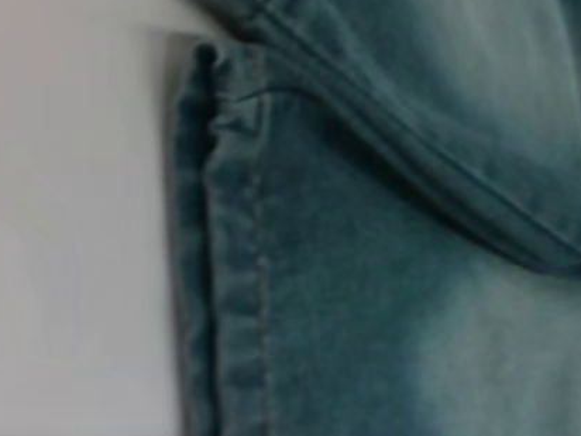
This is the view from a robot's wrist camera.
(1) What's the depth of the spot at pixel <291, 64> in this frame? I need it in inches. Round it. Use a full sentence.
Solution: The spot at pixel <291, 64> appears at a camera distance of 9 in.
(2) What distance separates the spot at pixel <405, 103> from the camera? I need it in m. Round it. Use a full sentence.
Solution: The distance between the lens and the spot at pixel <405, 103> is 0.26 m.
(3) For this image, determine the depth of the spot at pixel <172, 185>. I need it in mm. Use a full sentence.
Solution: The distance between the lens and the spot at pixel <172, 185> is 202 mm.
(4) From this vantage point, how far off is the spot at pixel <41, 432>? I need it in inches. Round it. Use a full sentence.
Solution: The camera is separated from the spot at pixel <41, 432> by 7 in.
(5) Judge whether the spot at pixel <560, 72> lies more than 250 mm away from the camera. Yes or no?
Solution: yes
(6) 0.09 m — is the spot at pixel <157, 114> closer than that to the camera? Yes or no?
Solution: no
